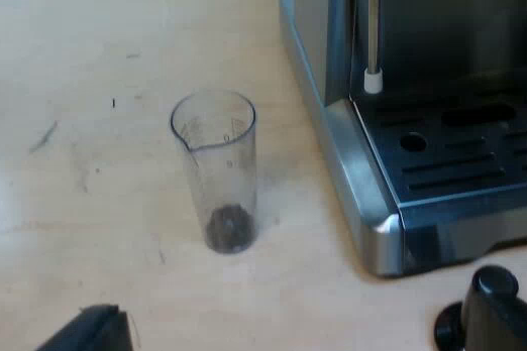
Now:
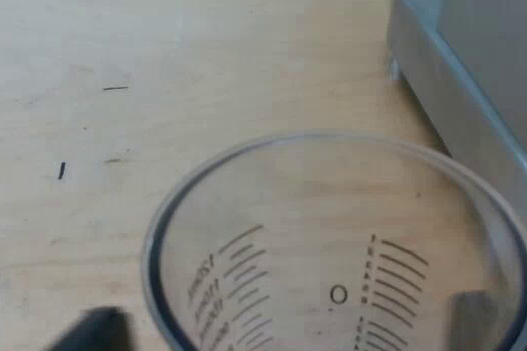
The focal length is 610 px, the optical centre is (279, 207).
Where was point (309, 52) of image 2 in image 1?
[239, 29]
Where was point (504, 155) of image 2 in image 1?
[311, 87]
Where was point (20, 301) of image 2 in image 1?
[108, 161]
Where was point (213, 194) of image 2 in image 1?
[185, 106]
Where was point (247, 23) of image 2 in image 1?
[204, 10]
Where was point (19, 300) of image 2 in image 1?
[107, 160]
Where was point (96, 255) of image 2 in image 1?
[137, 141]
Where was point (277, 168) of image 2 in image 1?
[202, 98]
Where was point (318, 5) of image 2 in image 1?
out of view
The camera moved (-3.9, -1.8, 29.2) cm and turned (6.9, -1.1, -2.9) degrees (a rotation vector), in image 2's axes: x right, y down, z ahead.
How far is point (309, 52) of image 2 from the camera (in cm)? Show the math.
In image 1: (239, 29)
Lens distortion: small
With the camera's turn undone = (239, 29) rotated by (-6.9, 1.1, 2.9) degrees = (259, 105)
Disparity in y = 105 − 52 = 53 px
Pixels from centre = 105 − 207 = -102 px
Depth = (focal length × move down − pixels from centre × move ahead) ÷ disparity = (610 × (-1.8) − (-102) × 29.2) ÷ 53 = (-1098 − (-2978.4)) ÷ 53 = 1880.4 ÷ 53 = 35.5 cm
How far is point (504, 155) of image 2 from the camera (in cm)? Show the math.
In image 1: (311, 87)
Lens distortion: small
With the camera's turn undone = (311, 87) rotated by (-6.9, 1.1, 2.9) degrees = (326, 164)
Disparity in x = 326 − 504 = -178 px
Pixels from centre = 326 − 279 = 47 px
Depth = (focal length × move right − pixels from centre × move ahead) ÷ disparity = (610 × (-3.9) − 47 × 29.2) ÷ (-178) = (-2379 − 1372.4) ÷ (-178) = -3751.4 ÷ (-178) = 21.1 cm
